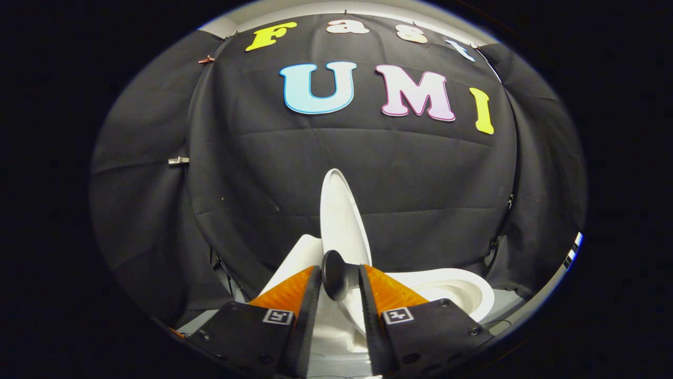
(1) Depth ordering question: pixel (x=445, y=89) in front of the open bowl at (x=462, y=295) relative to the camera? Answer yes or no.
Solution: no
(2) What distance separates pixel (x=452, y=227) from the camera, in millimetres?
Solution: approximately 730mm
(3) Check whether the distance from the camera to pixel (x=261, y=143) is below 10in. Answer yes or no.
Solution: no
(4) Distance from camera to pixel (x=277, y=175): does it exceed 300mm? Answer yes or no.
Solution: yes
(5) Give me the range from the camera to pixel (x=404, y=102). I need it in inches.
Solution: approximately 23.2in
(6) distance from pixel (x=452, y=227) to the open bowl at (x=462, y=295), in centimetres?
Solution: approximately 42.2cm
